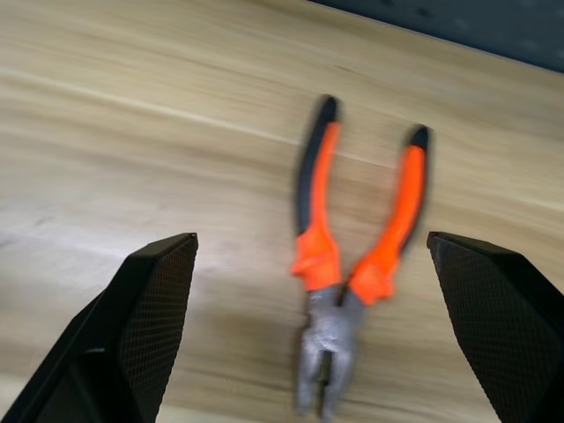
How far is the pliers near column 374, row 270 from me, looking through this camera? A rough figure will do. Answer in a sentence.
From where the picture was taken, the pliers near column 374, row 270 are about 0.18 meters away.
How far apart, point to point, are the surface at column 353, row 56 and the pliers near column 374, row 270? A rough figure will do. Answer in a sentence.
Measured point to point, the surface at column 353, row 56 and the pliers near column 374, row 270 are 0.14 meters apart.
How distant is the surface at column 397, row 250 from the surface at column 403, row 396? A rough figure will do. Answer in a sentence.
The estimated distance from the surface at column 397, row 250 to the surface at column 403, row 396 is 0.07 meters.
Tell me how far into the scene the surface at column 353, row 56 sits, measured from the camera. A rough figure will do. Answer in a sentence.
Measured from the camera, the surface at column 353, row 56 is 0.23 meters away.
In terms of distance from the camera, does the surface at column 227, row 104 exceed the surface at column 403, row 396?
yes
How far does the camera sit from the surface at column 286, row 400? A rough figure will do. Answer in a sentence.
The camera depth at the surface at column 286, row 400 is 0.16 meters.
